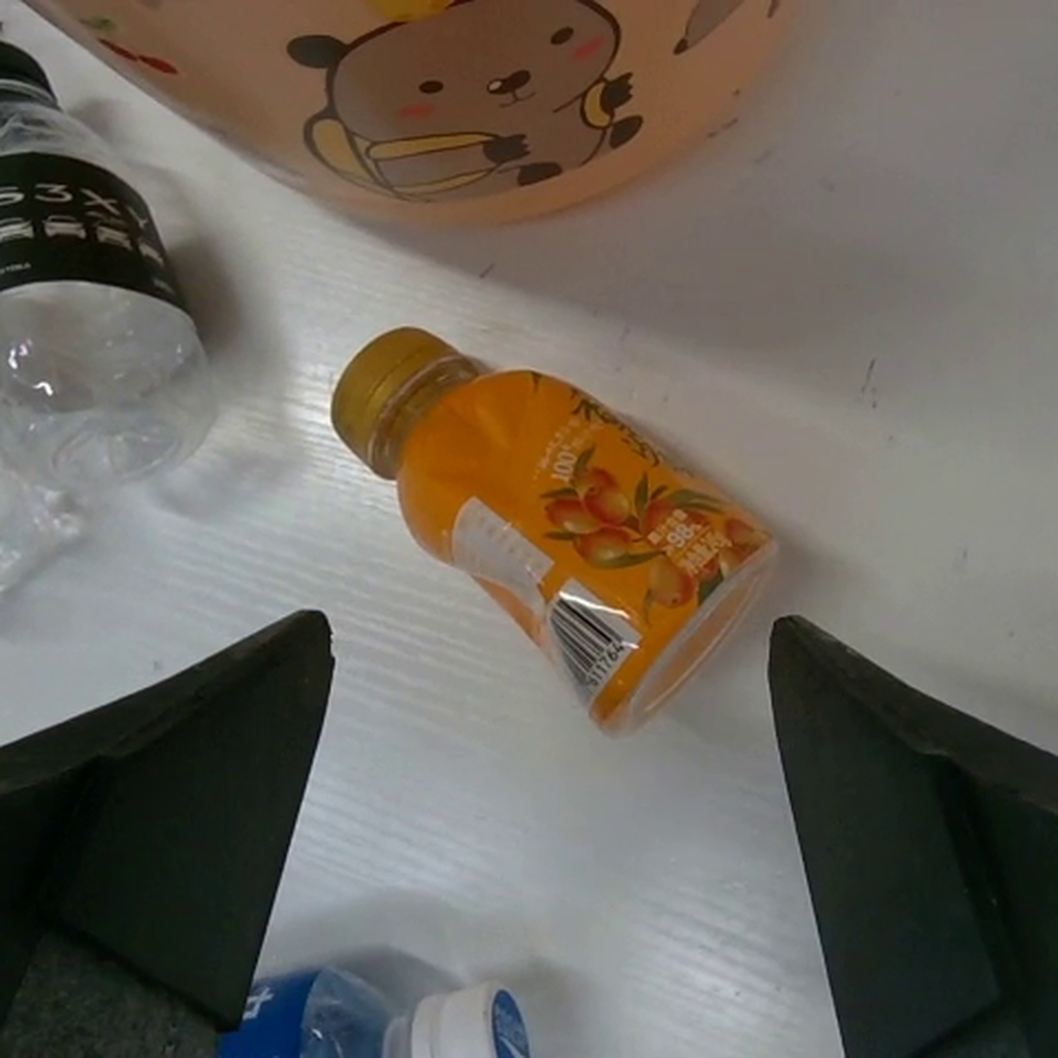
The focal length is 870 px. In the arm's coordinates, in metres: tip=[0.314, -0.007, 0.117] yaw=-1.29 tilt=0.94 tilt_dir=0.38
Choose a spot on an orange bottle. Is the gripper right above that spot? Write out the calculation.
Orange bottle: pixel (616, 556)
Spot straight below the gripper: (576, 623)
Gap right in the picture ≈ 0.008 m
Gap up in the picture ≈ 0.014 m
Picture right, in the arm's axes = (cos(yaw), sin(yaw)) = (cos(-1.29), sin(-1.29)) = (0.277, -0.961)
Picture up, in the arm's axes = (-sin(yaw), cos(yaw)) = (0.961, 0.277)
Move = gap right × picture right + gap up × picture up = 0.008 × (0.277, -0.961) + 0.014 × (0.961, 0.277) = (0.016, -0.004) m
Goal = tip + move = (0.314, -0.007) + (0.016, -0.004) = (0.330, -0.011) m
Length of the move = √(0.016² + (-0.004)²) = 0.016 m
Lined up (within 0.02 m)? 0.016 < 0.02, so yes
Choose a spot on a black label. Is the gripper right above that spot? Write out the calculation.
Black label: pixel (9, 221)
Spot straight below the gripper: (576, 623)
Gap right in the picture ≈ -0.147 m
Gap up in the picture ≈ 0.100 m
Picture right, in the arm's axes = (cos(yaw), sin(yaw)) = (cos(-1.29), sin(-1.29)) = (0.277, -0.961)
Picture up, in the arm's axes = (-sin(yaw), cos(yaw)) = (0.961, 0.277)
Move = gap right × picture right + gap up × picture up = -0.147 × (0.277, -0.961) + 0.100 × (0.961, 0.277) = (0.055, 0.169) m
Goal = tip + move = (0.314, -0.007) + (0.055, 0.169) = (0.369, 0.162) m
Length of the move = √(0.055² + 0.169²) = 0.178 m
Lined up (within 0.02 m)? 0.178 ≥ 0.02, so no
